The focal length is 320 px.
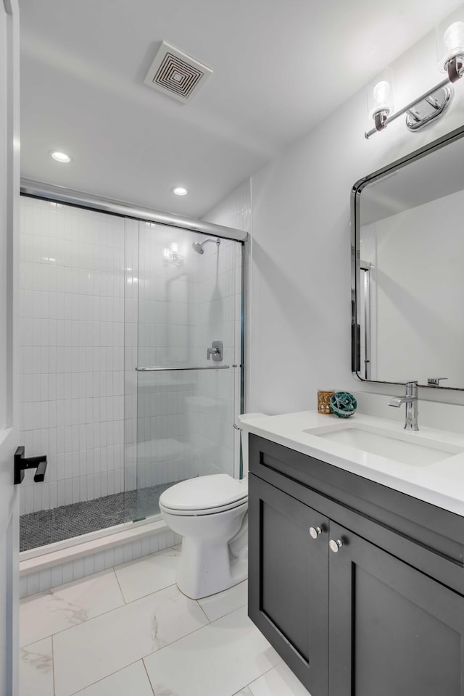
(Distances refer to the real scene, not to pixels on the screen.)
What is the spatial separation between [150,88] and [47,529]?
7.81 ft

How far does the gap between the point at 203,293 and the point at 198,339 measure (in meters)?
0.30

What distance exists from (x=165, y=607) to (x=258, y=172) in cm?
240

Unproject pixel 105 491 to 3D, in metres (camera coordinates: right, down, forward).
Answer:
(-0.96, 1.09, 2.46)

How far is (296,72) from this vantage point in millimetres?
1317

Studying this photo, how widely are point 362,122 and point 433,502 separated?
1.49 metres

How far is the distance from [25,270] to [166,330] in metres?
1.14

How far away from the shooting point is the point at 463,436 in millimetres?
1044

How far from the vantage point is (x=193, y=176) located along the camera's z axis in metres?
2.11

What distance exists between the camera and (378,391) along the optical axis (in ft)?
4.36

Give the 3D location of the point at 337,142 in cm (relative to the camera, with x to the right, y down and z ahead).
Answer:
(49, -96, 151)

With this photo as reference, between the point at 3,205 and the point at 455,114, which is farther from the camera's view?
the point at 455,114

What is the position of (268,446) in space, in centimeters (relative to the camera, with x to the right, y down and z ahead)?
(13, 34, 111)

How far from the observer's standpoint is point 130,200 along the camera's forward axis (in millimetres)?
2439

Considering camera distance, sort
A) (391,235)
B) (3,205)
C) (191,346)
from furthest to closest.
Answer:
(191,346)
(391,235)
(3,205)

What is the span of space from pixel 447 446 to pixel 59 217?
2.67 metres

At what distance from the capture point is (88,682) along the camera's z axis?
1133 millimetres

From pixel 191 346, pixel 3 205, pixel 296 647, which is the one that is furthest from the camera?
pixel 191 346

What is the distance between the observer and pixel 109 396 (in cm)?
252

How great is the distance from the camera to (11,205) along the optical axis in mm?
719

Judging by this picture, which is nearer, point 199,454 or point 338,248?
point 338,248

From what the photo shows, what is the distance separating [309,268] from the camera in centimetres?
166

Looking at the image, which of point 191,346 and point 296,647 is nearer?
point 296,647
